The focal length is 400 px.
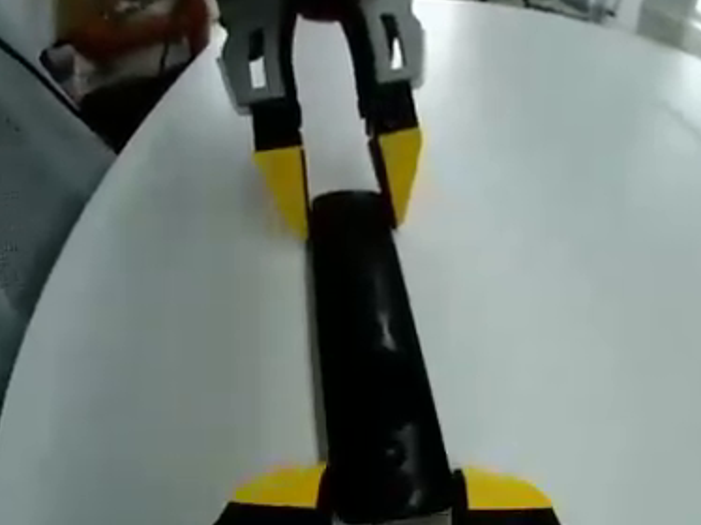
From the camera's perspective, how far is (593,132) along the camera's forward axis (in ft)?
0.896

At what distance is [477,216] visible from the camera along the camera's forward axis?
20.5 centimetres

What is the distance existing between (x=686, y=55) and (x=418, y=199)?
997 mm

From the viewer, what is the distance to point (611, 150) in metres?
0.255

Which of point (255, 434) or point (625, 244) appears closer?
point (255, 434)

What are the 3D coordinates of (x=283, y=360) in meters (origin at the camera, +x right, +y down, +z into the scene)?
(-0.027, 0.039, 0.154)

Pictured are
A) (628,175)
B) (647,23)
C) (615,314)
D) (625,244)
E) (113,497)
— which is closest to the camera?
(113,497)

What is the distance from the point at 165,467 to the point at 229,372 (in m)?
0.048

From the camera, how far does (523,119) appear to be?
0.926ft

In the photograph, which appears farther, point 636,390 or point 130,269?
point 130,269

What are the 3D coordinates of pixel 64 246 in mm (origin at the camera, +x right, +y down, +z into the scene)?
(-186, -12, 208)

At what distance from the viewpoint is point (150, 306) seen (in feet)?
0.572

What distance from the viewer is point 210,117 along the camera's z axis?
0.984 feet

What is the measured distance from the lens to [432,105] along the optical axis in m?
0.294

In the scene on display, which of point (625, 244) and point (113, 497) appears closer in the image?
point (113, 497)

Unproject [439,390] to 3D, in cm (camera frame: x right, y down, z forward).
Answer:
(3.3, 4.9, 14.2)

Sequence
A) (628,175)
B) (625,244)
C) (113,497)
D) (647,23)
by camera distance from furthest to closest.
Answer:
1. (647,23)
2. (628,175)
3. (625,244)
4. (113,497)

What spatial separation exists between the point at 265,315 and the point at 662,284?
0.206 m

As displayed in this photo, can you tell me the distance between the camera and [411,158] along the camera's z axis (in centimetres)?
17.7

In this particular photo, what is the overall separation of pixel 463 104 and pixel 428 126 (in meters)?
0.054

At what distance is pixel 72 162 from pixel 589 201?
0.367m

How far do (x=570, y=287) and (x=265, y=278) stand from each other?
0.480 ft

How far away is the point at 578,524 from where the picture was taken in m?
0.100
